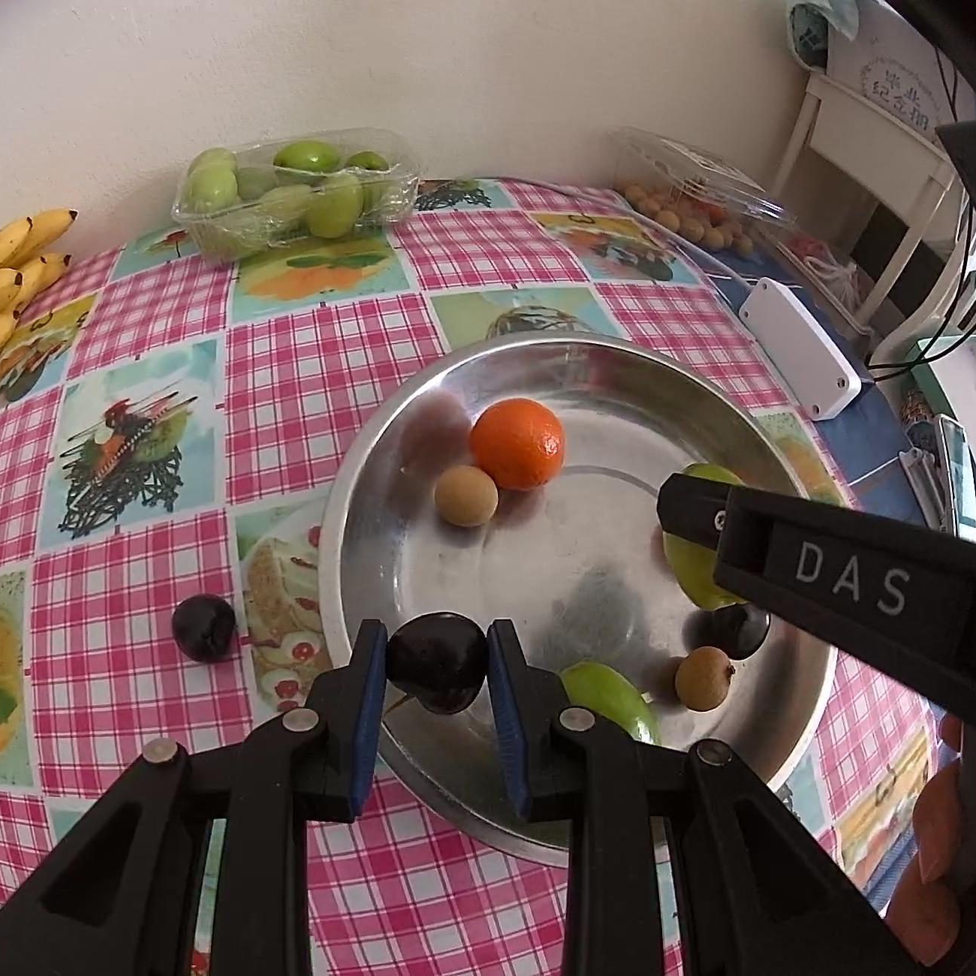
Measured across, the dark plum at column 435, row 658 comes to 3 centimetres.
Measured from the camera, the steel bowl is 19 centimetres away.
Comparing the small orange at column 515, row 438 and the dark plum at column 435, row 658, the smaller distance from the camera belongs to the dark plum.
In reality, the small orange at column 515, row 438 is 4 centimetres wide.
